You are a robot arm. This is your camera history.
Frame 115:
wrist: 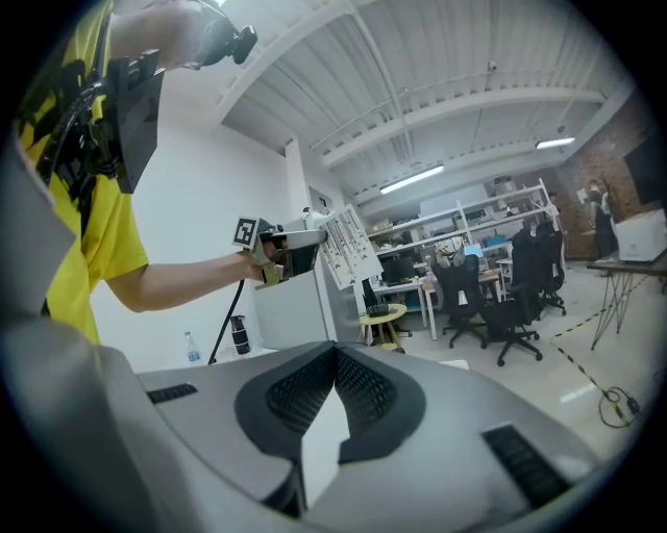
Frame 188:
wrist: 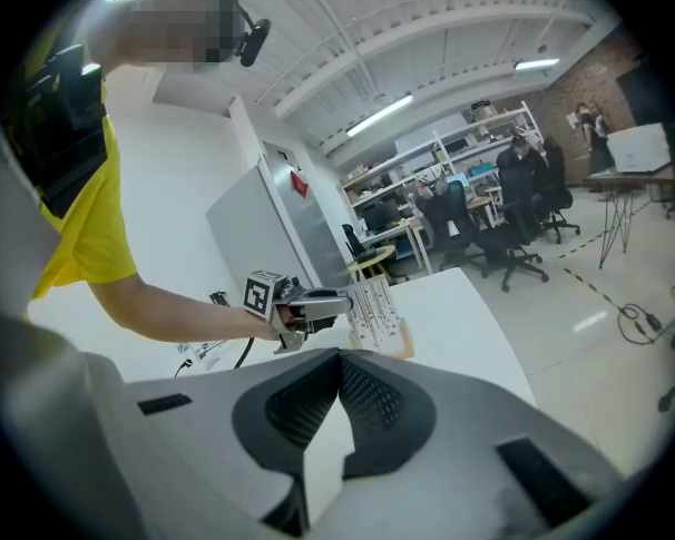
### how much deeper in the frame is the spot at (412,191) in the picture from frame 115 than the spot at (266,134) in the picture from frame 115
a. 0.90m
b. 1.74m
b.

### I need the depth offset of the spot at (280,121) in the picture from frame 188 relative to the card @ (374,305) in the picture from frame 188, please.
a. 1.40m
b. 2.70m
a.

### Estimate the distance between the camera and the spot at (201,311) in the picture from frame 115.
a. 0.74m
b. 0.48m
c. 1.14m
a.

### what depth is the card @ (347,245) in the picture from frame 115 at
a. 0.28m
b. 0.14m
a.

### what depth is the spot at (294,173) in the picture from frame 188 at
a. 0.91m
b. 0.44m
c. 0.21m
a.

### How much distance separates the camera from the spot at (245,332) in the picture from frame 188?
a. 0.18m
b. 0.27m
b.

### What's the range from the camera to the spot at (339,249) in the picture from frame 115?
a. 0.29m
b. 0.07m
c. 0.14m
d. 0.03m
a.

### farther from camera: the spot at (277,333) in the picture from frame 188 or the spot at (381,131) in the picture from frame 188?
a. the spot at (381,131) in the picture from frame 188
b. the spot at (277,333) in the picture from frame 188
a.

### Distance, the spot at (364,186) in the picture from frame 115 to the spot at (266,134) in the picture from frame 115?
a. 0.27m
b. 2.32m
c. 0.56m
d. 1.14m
b.

